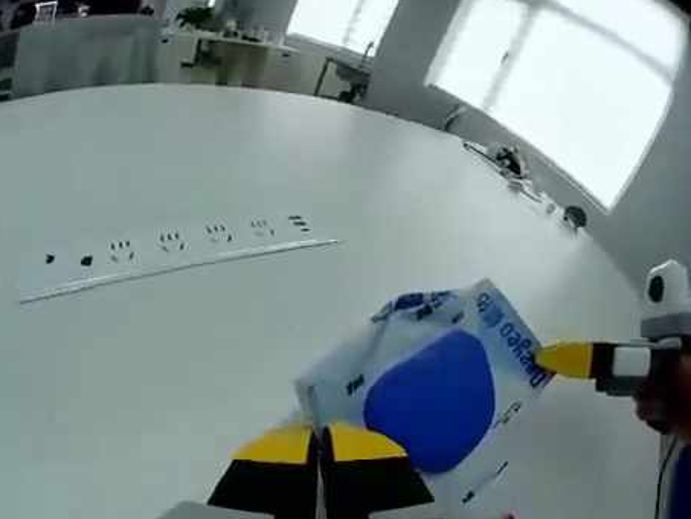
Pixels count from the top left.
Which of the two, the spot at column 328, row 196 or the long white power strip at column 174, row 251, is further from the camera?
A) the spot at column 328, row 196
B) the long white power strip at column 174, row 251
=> A
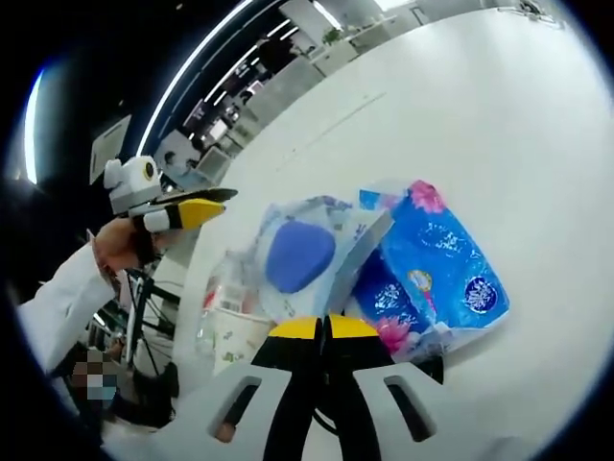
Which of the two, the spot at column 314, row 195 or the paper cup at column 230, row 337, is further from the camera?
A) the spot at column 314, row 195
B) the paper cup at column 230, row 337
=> A
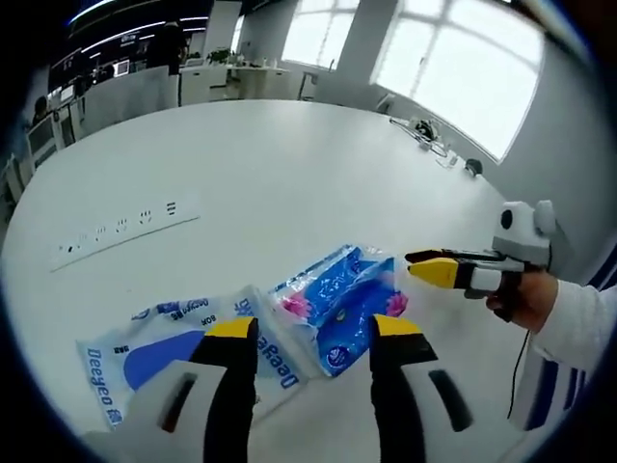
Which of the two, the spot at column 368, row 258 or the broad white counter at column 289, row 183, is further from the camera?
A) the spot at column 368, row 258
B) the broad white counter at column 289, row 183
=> B
